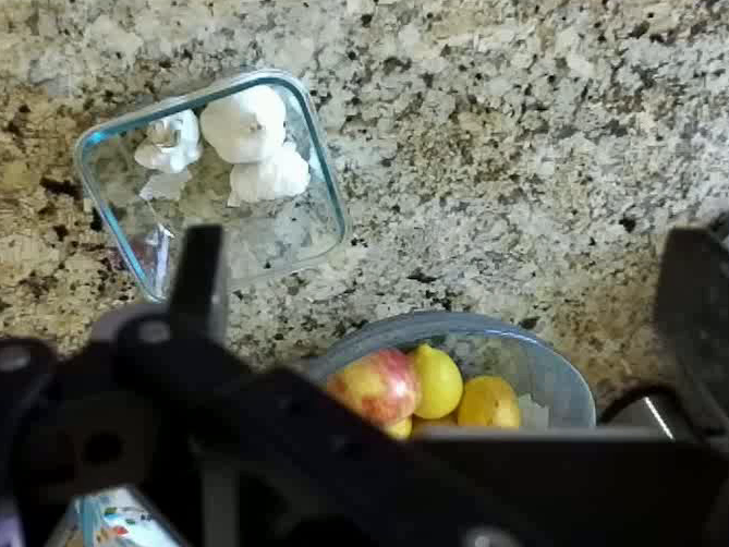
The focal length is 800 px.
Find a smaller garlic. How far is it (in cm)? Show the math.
Pixel: (168, 150)
Edges: (134, 158), (199, 134)
Span in pixels = sqrt((199 - 134)^2 + (158 - 134)^2) = 69 px
Actual span: about 5.1 cm
Depth = focal length * actual span / span in pixels = 800 * 5.1 / 69 = 59.1 cm
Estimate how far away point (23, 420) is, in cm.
9.6
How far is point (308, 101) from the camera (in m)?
0.593
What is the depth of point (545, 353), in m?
0.667
